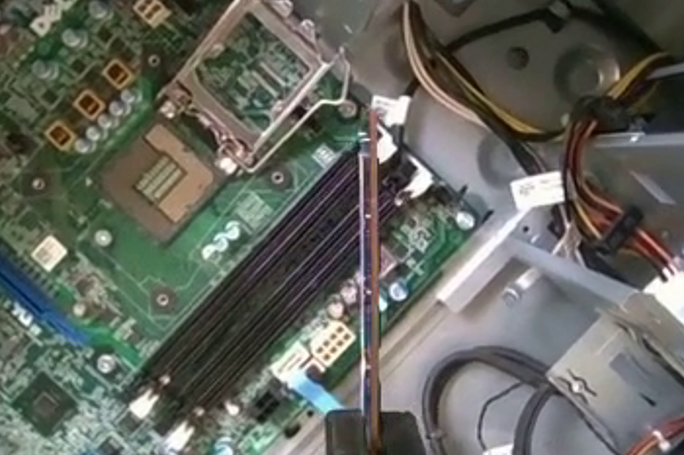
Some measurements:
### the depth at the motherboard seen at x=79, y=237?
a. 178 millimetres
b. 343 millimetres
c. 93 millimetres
b. 343 millimetres

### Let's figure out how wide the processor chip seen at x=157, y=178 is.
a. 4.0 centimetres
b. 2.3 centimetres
a. 4.0 centimetres

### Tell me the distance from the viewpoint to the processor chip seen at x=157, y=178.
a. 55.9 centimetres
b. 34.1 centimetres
b. 34.1 centimetres

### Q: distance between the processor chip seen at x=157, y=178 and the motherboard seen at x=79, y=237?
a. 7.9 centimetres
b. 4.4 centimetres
b. 4.4 centimetres

